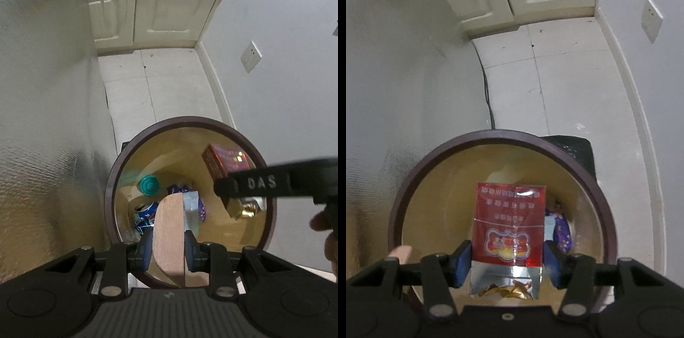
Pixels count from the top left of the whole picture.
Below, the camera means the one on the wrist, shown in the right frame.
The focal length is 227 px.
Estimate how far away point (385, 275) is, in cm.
7.0
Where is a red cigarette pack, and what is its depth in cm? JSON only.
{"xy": [509, 221], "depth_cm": 14.4}
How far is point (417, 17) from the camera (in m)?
0.385
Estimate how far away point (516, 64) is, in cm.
78.5
